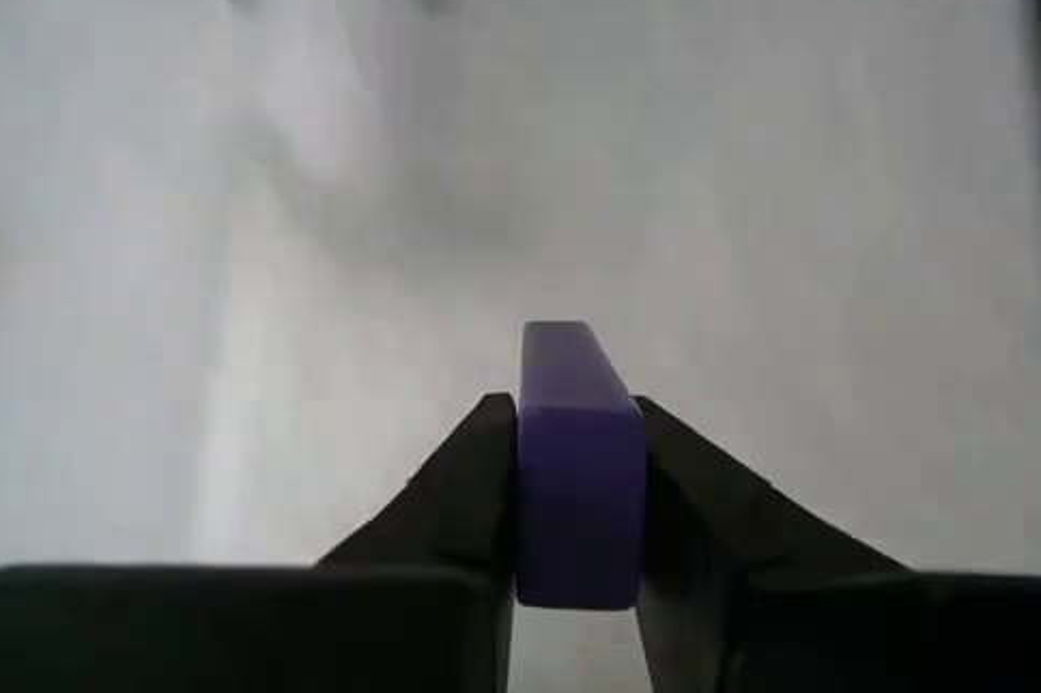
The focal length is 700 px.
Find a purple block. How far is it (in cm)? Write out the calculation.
Location: (581, 444)
Endpoints: (517, 465), (646, 465)
Size in the image = 646 - 517 = 129 px
True size ≈ 1.5 cm
Distance from the camera = focal length × true size / size in the image = 700 × 1.5 / 129 = 8.1 cm
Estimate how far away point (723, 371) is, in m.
0.304
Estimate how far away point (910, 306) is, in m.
0.316
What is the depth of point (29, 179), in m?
0.312
